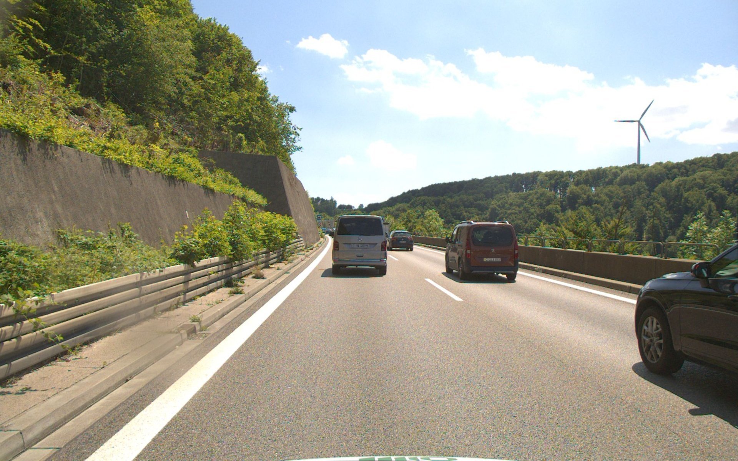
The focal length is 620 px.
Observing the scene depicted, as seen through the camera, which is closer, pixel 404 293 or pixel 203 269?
pixel 203 269

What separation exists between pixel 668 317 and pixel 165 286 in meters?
7.20

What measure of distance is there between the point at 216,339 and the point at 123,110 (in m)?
32.9

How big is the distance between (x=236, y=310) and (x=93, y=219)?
3219 millimetres

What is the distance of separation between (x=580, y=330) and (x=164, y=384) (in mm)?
6476

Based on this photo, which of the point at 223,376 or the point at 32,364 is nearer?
the point at 32,364

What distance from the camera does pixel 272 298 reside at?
13.4m

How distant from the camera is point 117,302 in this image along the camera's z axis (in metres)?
7.87

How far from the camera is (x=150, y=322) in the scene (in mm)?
8996

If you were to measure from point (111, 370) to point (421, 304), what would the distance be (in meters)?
7.64

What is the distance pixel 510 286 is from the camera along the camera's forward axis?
17638mm

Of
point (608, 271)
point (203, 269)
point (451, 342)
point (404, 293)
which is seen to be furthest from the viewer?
point (608, 271)

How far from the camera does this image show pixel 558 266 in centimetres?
2365

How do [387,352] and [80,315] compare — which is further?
[387,352]

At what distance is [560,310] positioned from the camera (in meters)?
12.3

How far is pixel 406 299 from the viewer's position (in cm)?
1376

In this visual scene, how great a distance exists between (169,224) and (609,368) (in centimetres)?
1267

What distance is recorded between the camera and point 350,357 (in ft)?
24.5

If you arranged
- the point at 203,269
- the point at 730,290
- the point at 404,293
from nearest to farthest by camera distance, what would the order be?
the point at 730,290 → the point at 203,269 → the point at 404,293

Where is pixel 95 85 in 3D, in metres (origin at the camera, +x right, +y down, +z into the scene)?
(-15.25, -7.38, 33.86)

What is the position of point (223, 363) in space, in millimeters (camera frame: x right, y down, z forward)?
(-1728, 1479, 7061)

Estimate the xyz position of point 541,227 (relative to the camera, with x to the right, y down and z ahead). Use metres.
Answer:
(12.74, 0.06, 47.42)

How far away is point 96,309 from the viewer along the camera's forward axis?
722cm
